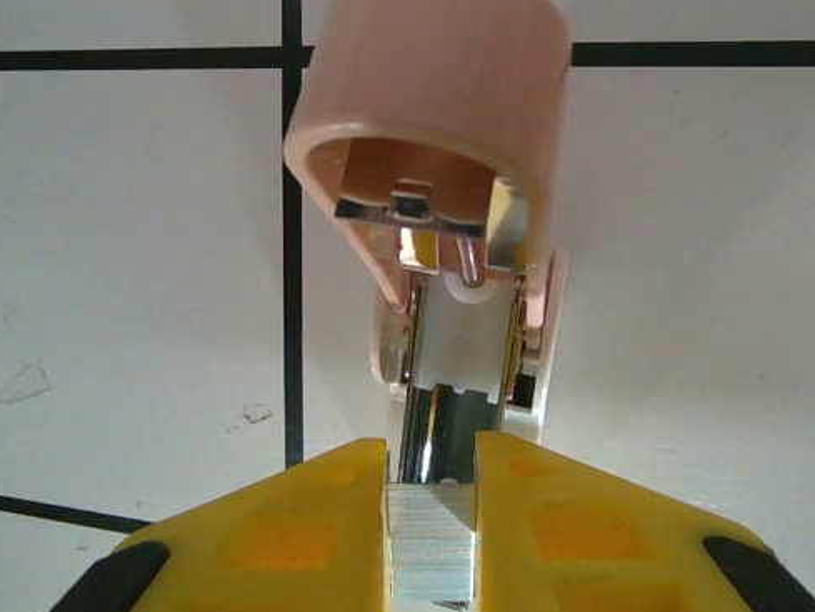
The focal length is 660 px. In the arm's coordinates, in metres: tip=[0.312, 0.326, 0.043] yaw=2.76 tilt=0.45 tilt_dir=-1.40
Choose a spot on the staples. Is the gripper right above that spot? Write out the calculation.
Staples: pixel (432, 544)
Spot straight below the gripper: (431, 472)
Gap right in the image ≈ 0.000 m
Gap up in the image ≈ -0.011 m
Image right, in the arm's axes = (cos(yaw), sin(yaw)) = (cos(2.76), sin(2.76)) = (-0.928, 0.372)
Image up, in the arm's axes = (-sin(yaw), cos(yaw)) = (-0.372, -0.928)
Move = gap right × image right + gap up × image up = 0.000 × (-0.928, 0.372) + (-0.011) × (-0.372, -0.928) = (0.004, 0.010) m
New position = tip + move = (0.312, 0.326) + (0.004, 0.010) = (0.316, 0.336) m
Length of the move = √(0.004² + 0.010²) = 0.011 m
Lined up (within 0.02 m)? 0.011 < 0.02, so yes
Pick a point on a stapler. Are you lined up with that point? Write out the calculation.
Stapler: pixel (432, 105)
Spot straight below the gripper: (431, 472)
Gap right in the image ≈ 0.010 m
Gap up in the image ≈ 0.047 m
Image right, in the arm's axes = (cos(yaw), sin(yaw)) = (cos(2.76), sin(2.76)) = (-0.928, 0.372)
Image up, in the arm's axes = (-sin(yaw), cos(yaw)) = (-0.372, -0.928)
Move = gap right × image right + gap up × image up = 0.010 × (-0.928, 0.372) + 0.047 × (-0.372, -0.928) = (-0.027, -0.040) m
New position = tip + move = (0.312, 0.326) + (-0.027, -0.040) = (0.285, 0.286) m
Length of the move = √((-0.027)² + (-0.040)²) = 0.048 m
Lined up (within 0.02 m)? 0.048 ≥ 0.02, so no
